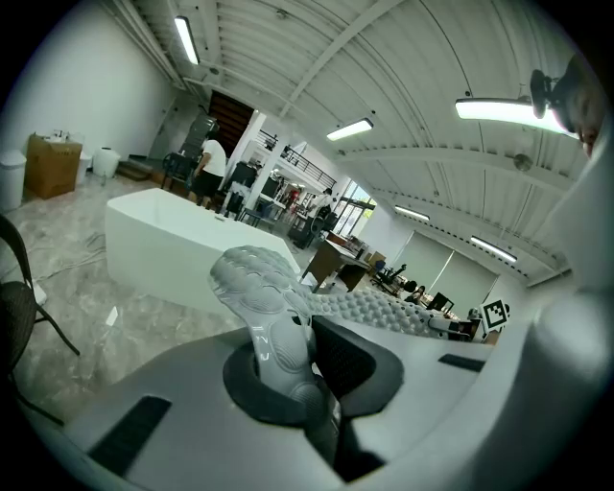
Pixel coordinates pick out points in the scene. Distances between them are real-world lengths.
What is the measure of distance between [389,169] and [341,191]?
309.2cm

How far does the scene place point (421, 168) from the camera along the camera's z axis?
7.060ft

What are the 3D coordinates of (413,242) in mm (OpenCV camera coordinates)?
(4015, -64, 4811)

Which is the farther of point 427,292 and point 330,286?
point 427,292

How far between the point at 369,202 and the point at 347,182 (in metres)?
1.393

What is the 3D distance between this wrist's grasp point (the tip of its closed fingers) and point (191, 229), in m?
1.035

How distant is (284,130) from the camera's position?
118.42 inches

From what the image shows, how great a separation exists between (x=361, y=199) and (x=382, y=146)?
10.698ft

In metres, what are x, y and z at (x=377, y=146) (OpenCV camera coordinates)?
(1.398, -1.961, 2.410)

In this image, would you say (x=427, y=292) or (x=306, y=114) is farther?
(x=427, y=292)

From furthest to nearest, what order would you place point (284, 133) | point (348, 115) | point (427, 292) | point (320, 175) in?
point (320, 175) > point (427, 292) > point (284, 133) > point (348, 115)

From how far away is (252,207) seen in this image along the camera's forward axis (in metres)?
3.432

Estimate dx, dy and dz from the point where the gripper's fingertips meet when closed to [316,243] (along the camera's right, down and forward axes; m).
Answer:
(0.284, -0.079, 4.919)

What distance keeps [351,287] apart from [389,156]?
8.217 feet

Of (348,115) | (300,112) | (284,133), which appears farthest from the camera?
(284,133)

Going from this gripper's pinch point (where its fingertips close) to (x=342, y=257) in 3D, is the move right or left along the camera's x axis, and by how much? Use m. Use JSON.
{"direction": "right", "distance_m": 0.449}

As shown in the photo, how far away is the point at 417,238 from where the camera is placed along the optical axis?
4.681 metres

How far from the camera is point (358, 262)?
207.9cm

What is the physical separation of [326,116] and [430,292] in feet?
19.471

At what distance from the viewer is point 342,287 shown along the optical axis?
290.8cm

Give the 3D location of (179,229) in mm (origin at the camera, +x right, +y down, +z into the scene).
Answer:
(-774, -86, 706)

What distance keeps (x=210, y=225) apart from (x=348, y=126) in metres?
2.409

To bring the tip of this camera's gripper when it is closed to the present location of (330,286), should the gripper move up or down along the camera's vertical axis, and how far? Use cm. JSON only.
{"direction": "down", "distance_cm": 76.4}

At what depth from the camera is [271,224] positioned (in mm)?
4008

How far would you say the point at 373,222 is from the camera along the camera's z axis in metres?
5.839

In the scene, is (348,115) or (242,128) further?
(242,128)

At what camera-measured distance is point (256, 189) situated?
332.4 cm
